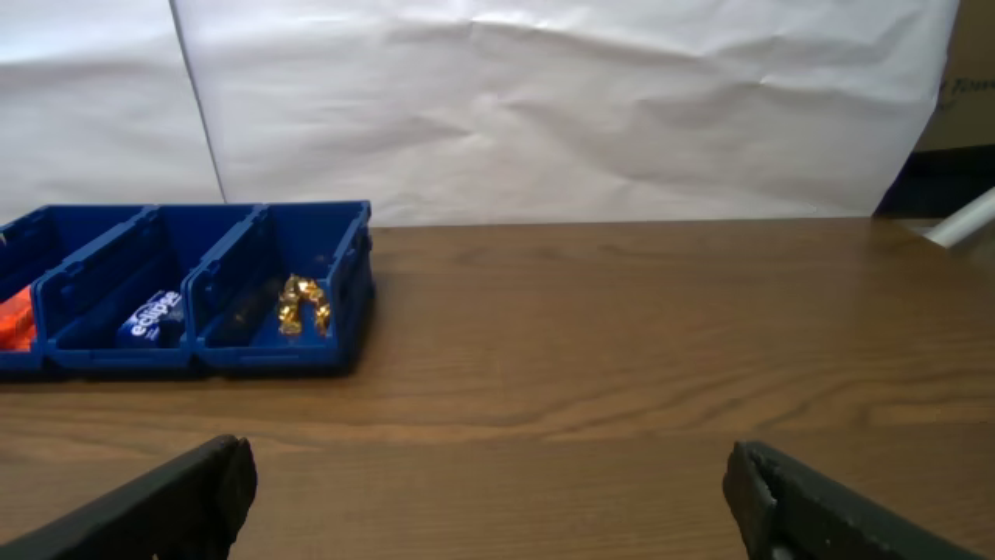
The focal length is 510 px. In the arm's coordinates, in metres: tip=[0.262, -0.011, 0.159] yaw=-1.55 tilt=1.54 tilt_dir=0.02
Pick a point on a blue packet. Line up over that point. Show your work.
Blue packet: at (150, 329)
Spot straight below the gripper: below the image
Gap right in the image ~ -0.272 m
Gap up in the image ~ 0.243 m
Image right, in the arm's axes = (cos(yaw), sin(yaw)) = (cos(-1.55), sin(-1.55)) = (0.021, -1.000)
Image up, in the arm's axes = (-sin(yaw), cos(yaw)) = (1.000, 0.021)
Move = gap right * image right + gap up * image up = -0.272 * (0.021, -1.000) + 0.243 * (1.000, 0.021) = (0.237, 0.277) m
New position = tip + move = (0.262, -0.011) + (0.237, 0.277) = (0.499, 0.266) m
Length of the move = sqrt(0.237**2 + 0.277**2) = 0.365 m
Lined up already (within 0.02 m)? 0.365 >= 0.02, so no
